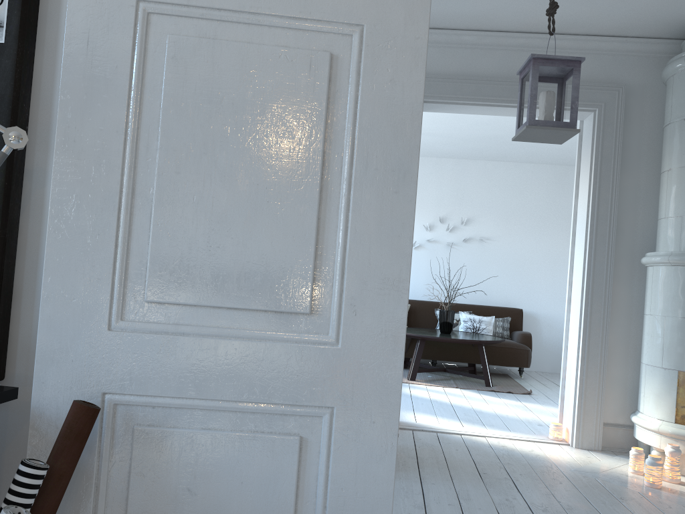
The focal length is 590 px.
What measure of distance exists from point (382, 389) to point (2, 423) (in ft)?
2.65

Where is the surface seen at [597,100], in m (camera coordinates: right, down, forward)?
(1.76, -1.16, 4.08)

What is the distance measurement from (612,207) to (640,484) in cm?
180

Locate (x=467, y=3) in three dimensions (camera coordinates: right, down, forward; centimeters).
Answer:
(79, -167, 373)

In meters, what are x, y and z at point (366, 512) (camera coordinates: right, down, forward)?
(0.05, 0.45, 1.10)

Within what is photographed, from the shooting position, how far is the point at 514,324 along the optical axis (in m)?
7.75

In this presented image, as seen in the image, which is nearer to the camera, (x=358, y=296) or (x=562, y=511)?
(x=358, y=296)

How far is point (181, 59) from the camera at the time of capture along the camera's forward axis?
1.09m

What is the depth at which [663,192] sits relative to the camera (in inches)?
151

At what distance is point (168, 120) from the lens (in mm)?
1085

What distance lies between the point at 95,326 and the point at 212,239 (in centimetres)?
26

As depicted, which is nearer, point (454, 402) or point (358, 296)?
point (358, 296)

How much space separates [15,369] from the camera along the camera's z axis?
1.25m

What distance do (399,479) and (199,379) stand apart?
7.44 ft

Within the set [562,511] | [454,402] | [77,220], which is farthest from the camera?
[454,402]

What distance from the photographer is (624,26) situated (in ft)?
12.7

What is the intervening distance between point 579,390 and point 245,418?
11.5 feet

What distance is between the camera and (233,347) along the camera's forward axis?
1.09m

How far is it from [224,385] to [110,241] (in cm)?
33

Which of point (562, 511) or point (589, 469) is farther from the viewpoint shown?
point (589, 469)

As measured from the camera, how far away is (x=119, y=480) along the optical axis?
3.53ft

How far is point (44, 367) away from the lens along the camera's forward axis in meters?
1.06

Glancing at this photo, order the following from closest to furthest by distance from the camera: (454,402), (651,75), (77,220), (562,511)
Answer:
(77,220), (562,511), (651,75), (454,402)
